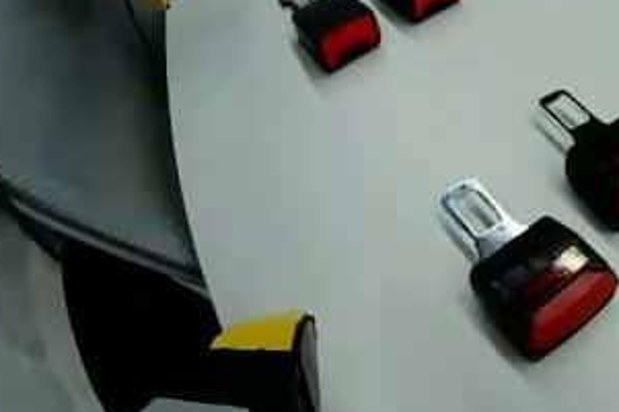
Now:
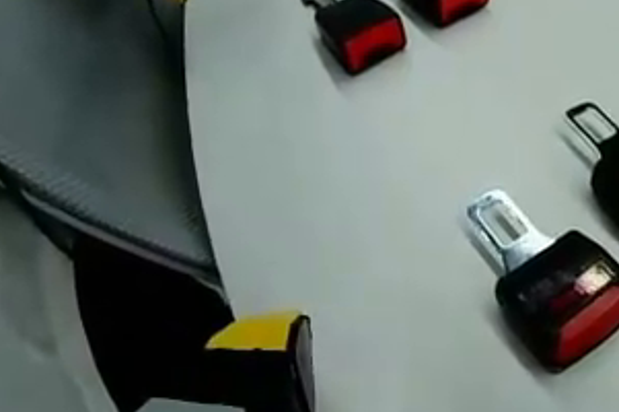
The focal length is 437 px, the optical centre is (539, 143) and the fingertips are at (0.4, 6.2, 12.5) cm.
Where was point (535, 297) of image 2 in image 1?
[508, 284]
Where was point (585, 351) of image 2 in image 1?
[561, 338]
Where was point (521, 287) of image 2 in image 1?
[494, 274]
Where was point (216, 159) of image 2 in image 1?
[198, 163]
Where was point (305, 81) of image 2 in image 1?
[283, 81]
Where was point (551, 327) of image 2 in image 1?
[525, 313]
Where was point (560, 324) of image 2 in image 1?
[534, 310]
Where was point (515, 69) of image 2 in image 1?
[488, 60]
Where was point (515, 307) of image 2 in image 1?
[489, 296]
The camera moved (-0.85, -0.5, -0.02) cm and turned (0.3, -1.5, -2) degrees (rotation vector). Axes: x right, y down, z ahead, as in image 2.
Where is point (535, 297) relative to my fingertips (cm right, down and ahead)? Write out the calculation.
Match in image 1: (508, 284)
Lens distortion: small
Corrected for the turn = (508, 284) rotated by (-0.3, 1.5, 2) degrees = (514, 285)
Disparity in x = 514 - 535 = -21 px
Pixels from centre = 514 - 539 = -25 px
Depth = (focal length × move right - pixels from centre × move ahead) / disparity = (437 × (-0.85) - (-25) × (-0.02)) / (-21) = (-371.45 - 0.5) / (-21) = -371.95 / (-21) = 17.7 cm
Right of the camera ≈ -0.2 cm
Down from the camera ≈ 6.5 cm
From the fingertips = (right, down, depth) - fingertips = (-0.2, 6.5, 17.7) - (0.4, 6.2, 12.5) = (-0.6, 0.3, 5.2) cm
Between the fingers? no
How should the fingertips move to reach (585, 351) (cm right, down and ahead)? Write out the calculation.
Match in image 1: (561, 338)
Lens distortion: too large to triangulate
Depth ≈ 17.3 cm
Right of the camera ≈ 2.0 cm
Down from the camera ≈ 9.0 cm
From the fingertips = (right, down, depth) - fingertips = (2.0, 9.0, 17.3) - (0.4, 6.2, 12.5) = (1.6, 2.8, 4.8) cm
Between the fingers? no
